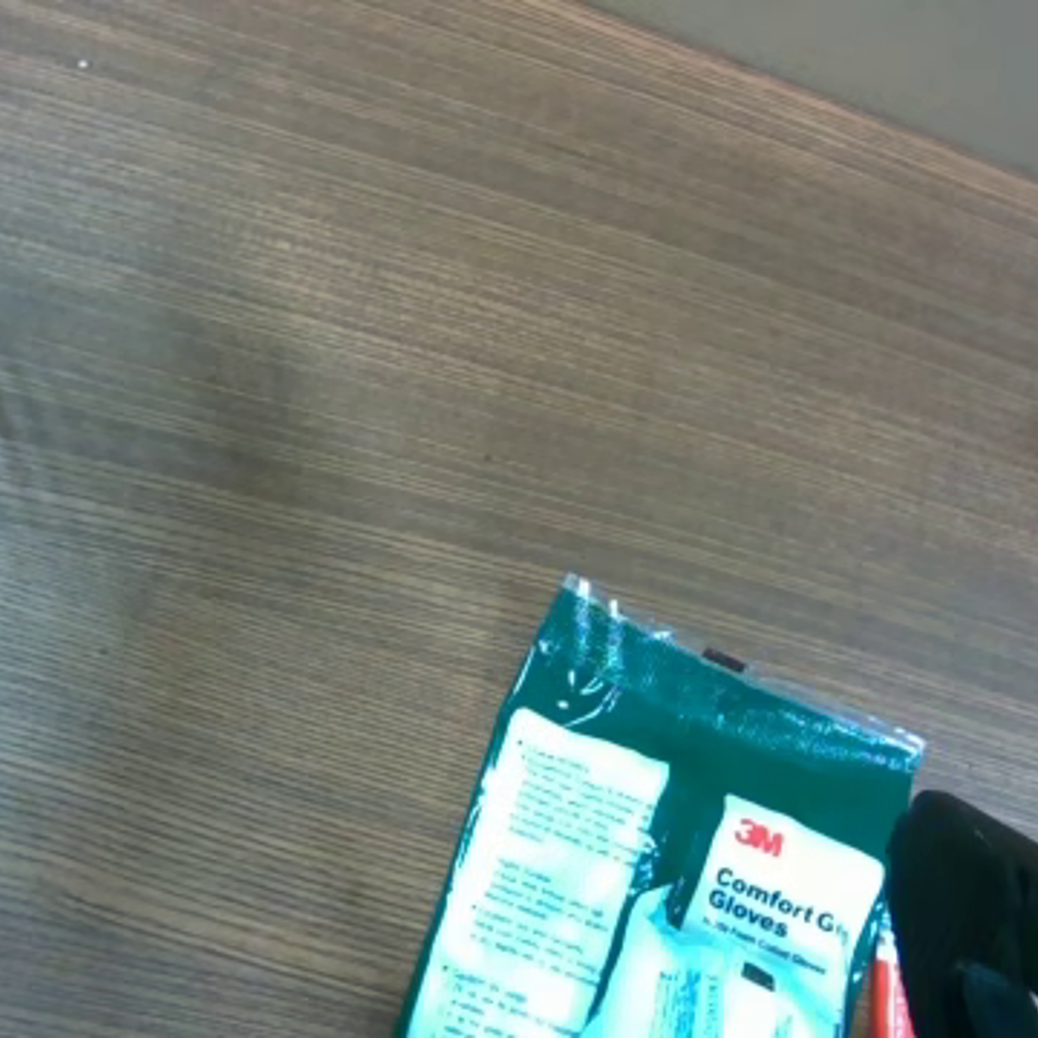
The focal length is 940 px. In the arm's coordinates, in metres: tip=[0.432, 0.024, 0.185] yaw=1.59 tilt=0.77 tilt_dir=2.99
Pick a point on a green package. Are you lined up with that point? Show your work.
Green package: at (661, 898)
Spot straight below the gripper: (290, 824)
Offset right in the image ≈ 0.112 m
Offset up in the image ≈ -0.021 m
Image right, in the arm's axes = (cos(yaw), sin(yaw)) = (cos(1.59), sin(1.59)) = (-0.019, 1.000)
Image up, in the arm's axes = (-sin(yaw), cos(yaw)) = (-1.000, -0.019)
Move = offset right × image right + offset up × image up = 0.112 × (-0.019, 1.000) + (-0.021) × (-1.000, -0.019) = (0.019, 0.112) m
Target = tip + move = (0.432, 0.024) + (0.019, 0.112) = (0.451, 0.136) m
Distance to move = √(0.019² + 0.112²) = 0.114 m
Lined up (within 0.02 m)? 0.114 ≥ 0.02, so no
